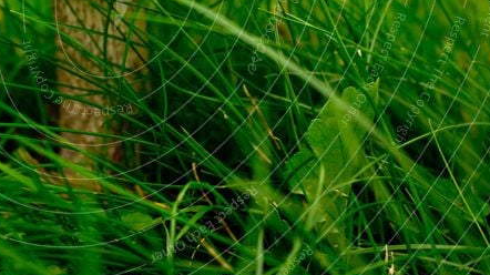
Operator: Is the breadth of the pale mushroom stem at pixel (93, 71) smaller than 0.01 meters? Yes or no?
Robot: No.
